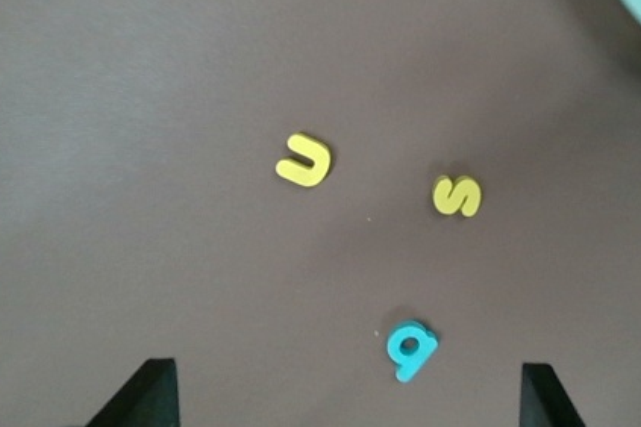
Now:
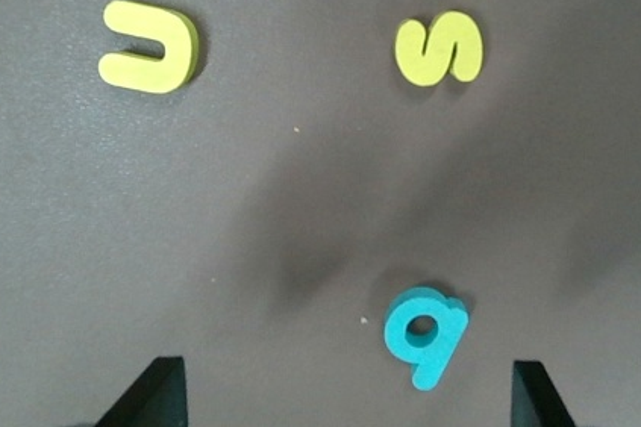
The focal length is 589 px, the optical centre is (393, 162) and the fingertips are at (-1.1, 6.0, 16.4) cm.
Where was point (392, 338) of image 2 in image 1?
[391, 347]
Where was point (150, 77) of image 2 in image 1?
[302, 177]
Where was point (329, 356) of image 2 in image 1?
[350, 350]
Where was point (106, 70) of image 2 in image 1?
[280, 168]
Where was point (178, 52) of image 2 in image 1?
[320, 166]
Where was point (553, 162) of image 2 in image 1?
[506, 266]
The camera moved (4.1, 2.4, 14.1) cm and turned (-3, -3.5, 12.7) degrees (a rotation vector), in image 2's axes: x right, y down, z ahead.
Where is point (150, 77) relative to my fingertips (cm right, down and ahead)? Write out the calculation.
Match in image 1: (302, 177)
Lens distortion: small
Without the rotation = (302, 177) rotated by (3, 3.5, -12.7) degrees = (340, 162)
Disparity in x = 340 - 150 = 190 px
Pixels from centre = 340 - 393 = -53 px
Depth = (focal length · move right - pixels from centre · move ahead) / disparity = (589 · 4.1 - (-53) · 14.1) / 190 = (2414.9 - (-747.3)) / 190 = 3162.2 / 190 = 16.6 cm
Right of the camera = (x - centre x) · depth / focal length = (150 - 393) · 16.6 / 589 = -6.8 cm
Down from the camera = (y - centre y) · depth / focal length = (77 - 162) · 16.6 / 589 = -2.4 cm
Offset = (right, down, depth) - fingertips = (-6.8, -2.4, 16.6) - (-1.1, 6.0, 16.4) = (-5.7, -8.4, 0.2) cm
Is that point where the fingertips would close? no
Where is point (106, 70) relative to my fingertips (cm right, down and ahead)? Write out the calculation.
Match in image 1: (280, 168)
Lens distortion: small
Without the rotation = (280, 168) rotated by (3, 3.5, -12.7) degrees = (317, 158)
Disparity in x = 317 - 106 = 211 px
Pixels from centre = 317 - 393 = -76 px
Depth = (focal length · move right - pixels from centre · move ahead) / disparity = (589 · 4.1 - (-76) · 14.1) / 211 = (2414.9 - (-1071.6)) / 211 = 3486.5 / 211 = 16.5 cm
Right of the camera = (x - centre x) · depth / focal length = (106 - 393) · 16.5 / 589 = -8.0 cm
Down from the camera = (y - centre y) · depth / focal length = (70 - 162) · 16.5 / 589 = -2.6 cm
Offset = (right, down, depth) - fingertips = (-8.0, -2.6, 16.5) - (-1.1, 6.0, 16.4) = (-6.9, -8.6, 0.1) cm
Is that point where the fingertips would close? no
